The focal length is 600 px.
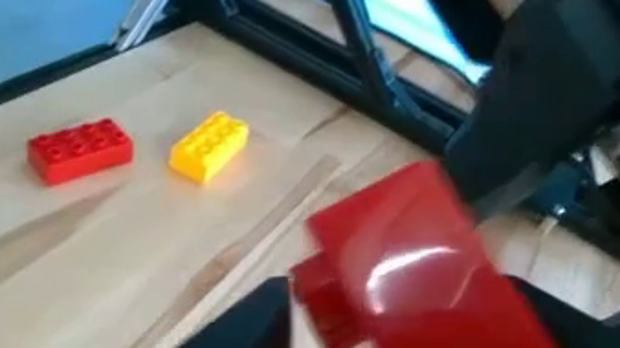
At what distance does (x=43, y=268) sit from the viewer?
14.48 inches

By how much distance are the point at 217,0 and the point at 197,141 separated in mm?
213

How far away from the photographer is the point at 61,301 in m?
0.35

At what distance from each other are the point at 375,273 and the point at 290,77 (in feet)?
1.80

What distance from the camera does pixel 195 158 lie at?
45.5cm

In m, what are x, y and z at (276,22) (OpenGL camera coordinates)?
(-0.035, 0.161, -0.647)

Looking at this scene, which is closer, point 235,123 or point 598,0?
point 598,0

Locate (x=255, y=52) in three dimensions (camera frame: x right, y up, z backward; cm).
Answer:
(-5.6, 12.7, -63.4)

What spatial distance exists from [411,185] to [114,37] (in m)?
0.55

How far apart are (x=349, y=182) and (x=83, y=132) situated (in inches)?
8.42

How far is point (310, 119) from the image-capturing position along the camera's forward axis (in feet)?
1.86

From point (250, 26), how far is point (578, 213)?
38.0cm

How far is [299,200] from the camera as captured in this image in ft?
1.56

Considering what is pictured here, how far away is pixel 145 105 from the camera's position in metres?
0.52

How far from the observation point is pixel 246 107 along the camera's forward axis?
21.86 inches

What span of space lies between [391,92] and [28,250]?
13.66 inches

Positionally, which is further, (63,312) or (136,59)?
(136,59)

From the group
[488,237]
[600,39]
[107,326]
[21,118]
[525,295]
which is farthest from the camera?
[488,237]

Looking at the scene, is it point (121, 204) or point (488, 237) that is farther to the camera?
point (488, 237)

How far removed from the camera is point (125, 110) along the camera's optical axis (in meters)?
0.51

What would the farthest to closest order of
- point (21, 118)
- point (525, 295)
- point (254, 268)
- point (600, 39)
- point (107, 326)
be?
point (21, 118) → point (254, 268) → point (107, 326) → point (600, 39) → point (525, 295)

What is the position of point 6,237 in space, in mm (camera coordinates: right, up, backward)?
(-189, -40, -378)

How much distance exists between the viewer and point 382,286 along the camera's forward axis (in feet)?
0.26
